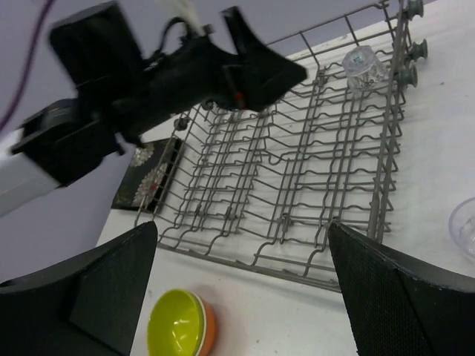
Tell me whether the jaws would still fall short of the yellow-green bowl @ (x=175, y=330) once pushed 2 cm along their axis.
yes
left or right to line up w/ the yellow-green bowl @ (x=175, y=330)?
left
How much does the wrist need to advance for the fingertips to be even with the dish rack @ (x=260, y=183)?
~26.4 cm
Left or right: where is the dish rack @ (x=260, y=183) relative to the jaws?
right
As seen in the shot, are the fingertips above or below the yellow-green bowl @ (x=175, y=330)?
above
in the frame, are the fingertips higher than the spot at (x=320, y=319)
yes
